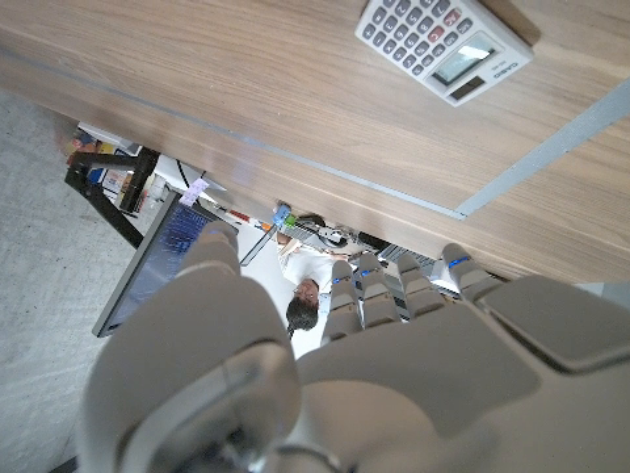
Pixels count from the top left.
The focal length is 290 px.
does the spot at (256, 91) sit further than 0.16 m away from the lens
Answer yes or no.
Yes
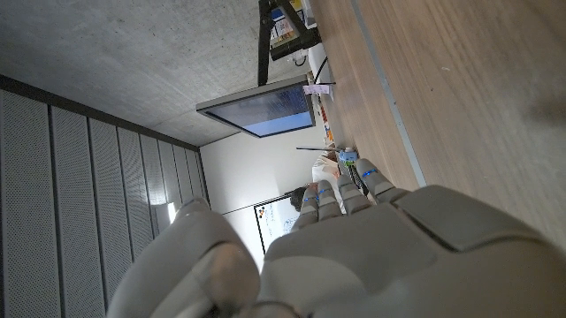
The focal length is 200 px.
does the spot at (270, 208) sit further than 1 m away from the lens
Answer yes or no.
Yes
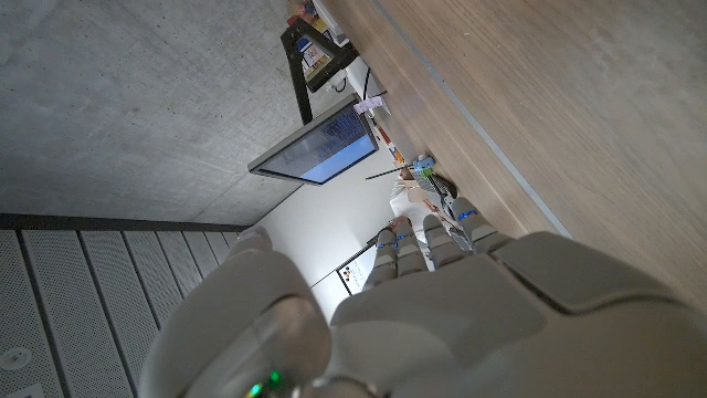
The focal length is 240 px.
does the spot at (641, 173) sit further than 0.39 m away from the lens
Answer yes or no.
No
